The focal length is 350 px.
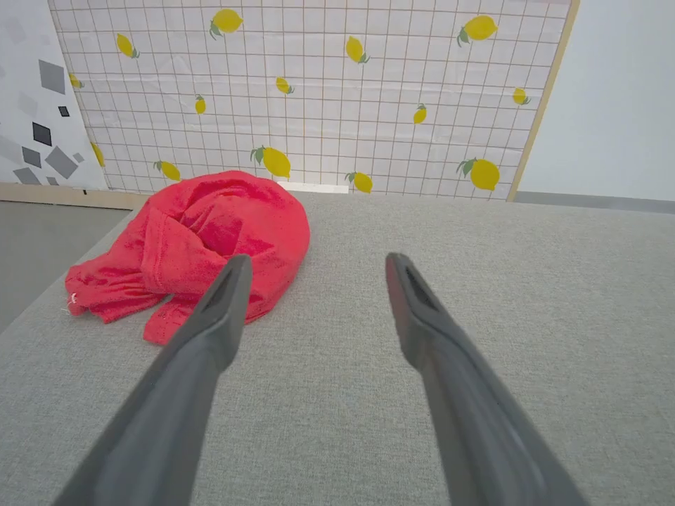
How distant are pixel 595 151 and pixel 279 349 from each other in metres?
1.228

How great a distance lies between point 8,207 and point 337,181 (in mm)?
1162

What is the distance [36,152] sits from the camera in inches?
38.11

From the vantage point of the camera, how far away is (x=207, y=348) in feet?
0.246

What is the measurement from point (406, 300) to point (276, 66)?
0.889 meters

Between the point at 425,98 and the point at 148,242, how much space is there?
0.788 m

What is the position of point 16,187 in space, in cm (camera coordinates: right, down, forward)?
(-110.7, -22.6, 105.0)

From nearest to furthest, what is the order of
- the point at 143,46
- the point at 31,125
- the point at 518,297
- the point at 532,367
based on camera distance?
the point at 532,367 → the point at 518,297 → the point at 143,46 → the point at 31,125

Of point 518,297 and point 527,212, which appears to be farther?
point 527,212

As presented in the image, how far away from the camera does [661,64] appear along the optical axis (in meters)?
0.931

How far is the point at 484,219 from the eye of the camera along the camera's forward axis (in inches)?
17.31

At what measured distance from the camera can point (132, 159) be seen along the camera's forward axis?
3.205ft

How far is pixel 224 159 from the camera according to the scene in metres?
0.970

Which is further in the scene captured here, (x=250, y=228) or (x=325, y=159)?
(x=325, y=159)

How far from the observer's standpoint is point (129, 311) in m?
0.279

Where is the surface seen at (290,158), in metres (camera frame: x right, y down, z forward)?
(-0.135, -0.272, 0.963)

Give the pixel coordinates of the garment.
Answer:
[207,239]

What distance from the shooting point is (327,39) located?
78.7 cm
